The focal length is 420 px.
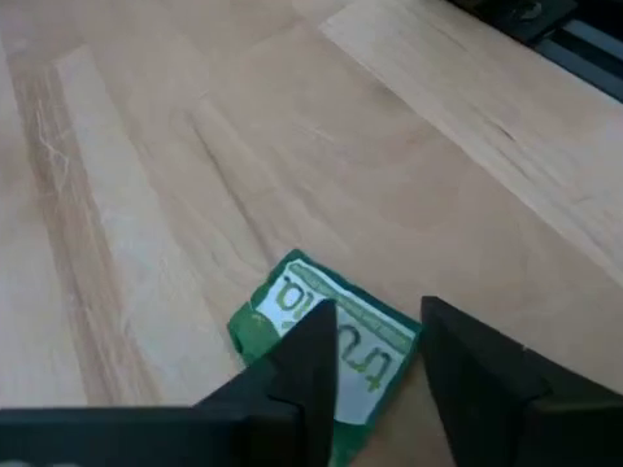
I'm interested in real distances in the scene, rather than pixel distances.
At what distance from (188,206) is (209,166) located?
0.62 inches

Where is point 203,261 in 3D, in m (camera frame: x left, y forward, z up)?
(0.033, 0.132, -0.009)

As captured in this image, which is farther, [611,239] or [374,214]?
[374,214]

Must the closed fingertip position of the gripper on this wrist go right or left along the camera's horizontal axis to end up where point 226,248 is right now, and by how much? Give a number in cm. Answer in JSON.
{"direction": "left", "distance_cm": 4.3}

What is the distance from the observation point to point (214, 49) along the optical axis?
17.4 centimetres

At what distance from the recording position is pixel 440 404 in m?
0.089

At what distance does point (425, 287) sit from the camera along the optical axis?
10.5cm

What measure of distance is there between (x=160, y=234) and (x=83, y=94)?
0.094 metres

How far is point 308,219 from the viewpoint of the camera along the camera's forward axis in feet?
0.410

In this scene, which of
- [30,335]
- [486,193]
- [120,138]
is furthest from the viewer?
[120,138]

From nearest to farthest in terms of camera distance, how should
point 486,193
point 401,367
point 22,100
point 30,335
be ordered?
point 401,367, point 486,193, point 30,335, point 22,100

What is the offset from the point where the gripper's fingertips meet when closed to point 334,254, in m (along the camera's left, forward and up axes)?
(0.010, 0.009, 0.014)

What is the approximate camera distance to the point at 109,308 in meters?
0.136

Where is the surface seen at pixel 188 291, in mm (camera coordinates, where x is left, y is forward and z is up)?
(37, 129, -17)

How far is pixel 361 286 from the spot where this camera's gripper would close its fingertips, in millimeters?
7

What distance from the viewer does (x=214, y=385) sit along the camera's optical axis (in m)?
0.114

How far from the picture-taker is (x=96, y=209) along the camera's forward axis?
0.516 feet

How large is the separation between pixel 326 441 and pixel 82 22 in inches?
9.17

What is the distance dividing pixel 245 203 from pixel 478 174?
0.070 metres

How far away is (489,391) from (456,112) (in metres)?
0.086

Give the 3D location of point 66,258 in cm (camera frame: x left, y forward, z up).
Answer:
(8.6, 15.2, -0.9)

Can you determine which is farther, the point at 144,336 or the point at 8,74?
the point at 8,74

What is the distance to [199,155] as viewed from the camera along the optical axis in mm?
151

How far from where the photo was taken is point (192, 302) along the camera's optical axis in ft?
0.416

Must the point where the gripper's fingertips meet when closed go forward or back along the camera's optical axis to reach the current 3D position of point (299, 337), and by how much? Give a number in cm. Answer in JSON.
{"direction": "back", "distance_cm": 2.8}

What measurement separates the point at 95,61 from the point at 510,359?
211mm

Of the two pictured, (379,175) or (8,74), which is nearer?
(379,175)
